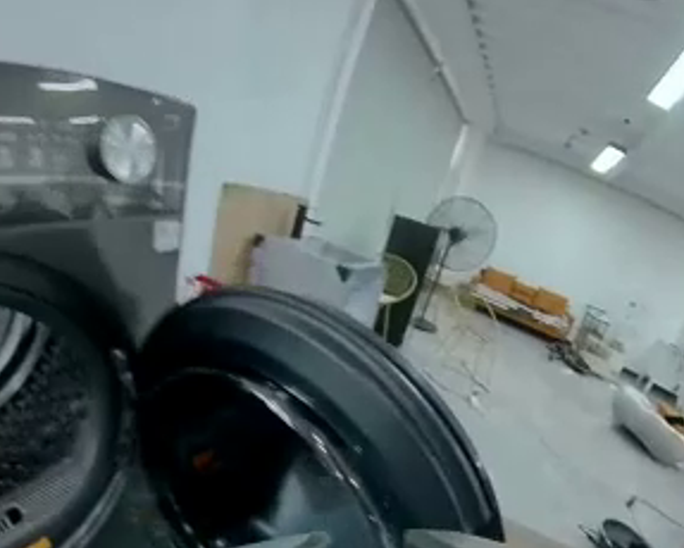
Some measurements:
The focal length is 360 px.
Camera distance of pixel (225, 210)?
about 149.6 cm

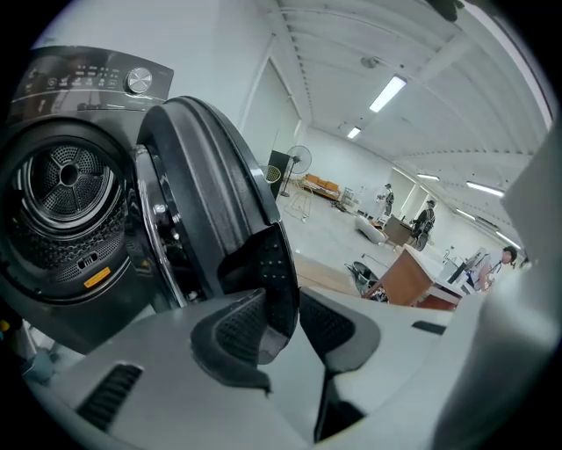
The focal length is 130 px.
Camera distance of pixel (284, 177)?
about 294.8 cm

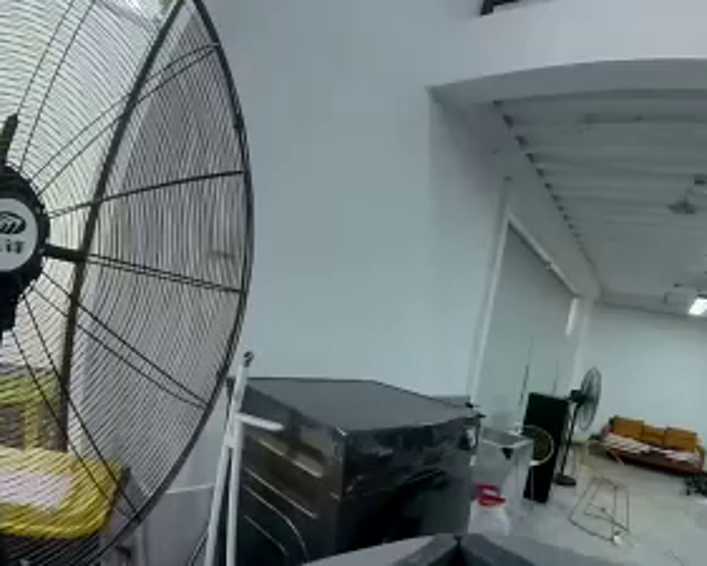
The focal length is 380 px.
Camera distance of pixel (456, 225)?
about 227.0 cm

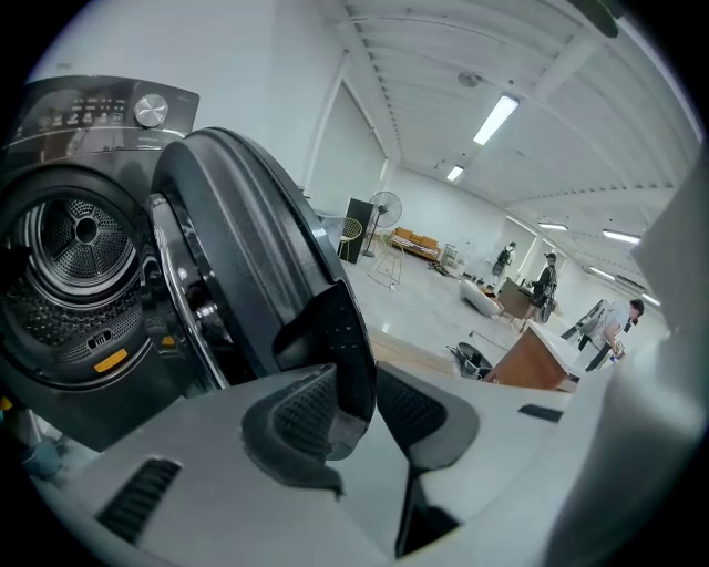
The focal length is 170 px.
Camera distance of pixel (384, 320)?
about 161.8 cm

